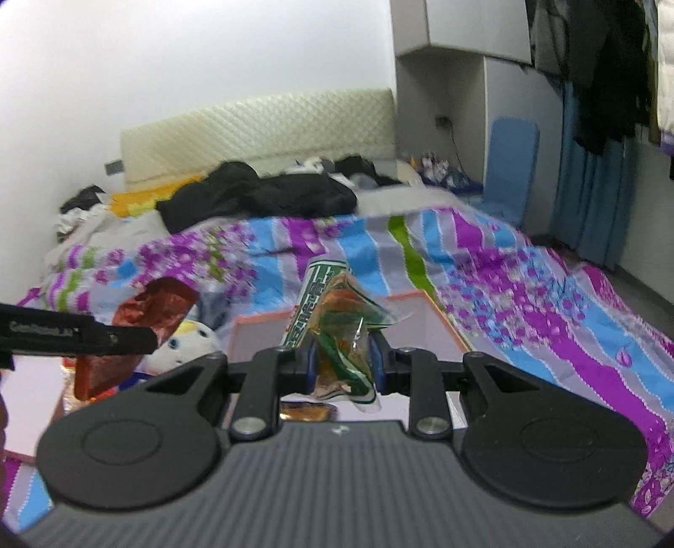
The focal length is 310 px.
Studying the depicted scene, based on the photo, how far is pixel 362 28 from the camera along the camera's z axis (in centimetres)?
163.8

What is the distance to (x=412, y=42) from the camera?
1.439 meters

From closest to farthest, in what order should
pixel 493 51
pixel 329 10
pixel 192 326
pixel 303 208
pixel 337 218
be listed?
pixel 192 326, pixel 337 218, pixel 303 208, pixel 493 51, pixel 329 10

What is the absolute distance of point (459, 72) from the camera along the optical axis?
164.1cm

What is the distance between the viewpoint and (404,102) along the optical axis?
185.3cm

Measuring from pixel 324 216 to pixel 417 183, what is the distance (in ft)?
2.548

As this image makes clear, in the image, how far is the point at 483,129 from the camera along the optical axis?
1609 mm

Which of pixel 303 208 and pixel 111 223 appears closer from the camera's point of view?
pixel 303 208

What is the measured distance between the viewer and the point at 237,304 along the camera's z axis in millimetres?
669

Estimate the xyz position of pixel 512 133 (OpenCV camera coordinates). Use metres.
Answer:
(0.913, -0.683, 1.405)

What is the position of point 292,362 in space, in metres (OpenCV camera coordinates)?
(-0.016, 0.032, 0.094)

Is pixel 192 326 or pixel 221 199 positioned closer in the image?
pixel 192 326

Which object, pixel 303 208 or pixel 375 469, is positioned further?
pixel 303 208

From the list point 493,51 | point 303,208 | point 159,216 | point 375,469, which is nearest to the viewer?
point 375,469

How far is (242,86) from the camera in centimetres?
167.8

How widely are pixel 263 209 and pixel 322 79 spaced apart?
134.0cm

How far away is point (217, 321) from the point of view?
0.603 metres

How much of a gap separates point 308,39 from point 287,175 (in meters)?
1.181

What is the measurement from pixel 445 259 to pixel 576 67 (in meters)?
0.913

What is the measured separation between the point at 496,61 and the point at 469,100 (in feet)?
1.071

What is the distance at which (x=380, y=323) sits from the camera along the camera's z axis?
13.9 cm

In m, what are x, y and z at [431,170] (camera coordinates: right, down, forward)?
(0.590, -0.597, 1.963)

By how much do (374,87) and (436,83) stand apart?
436mm
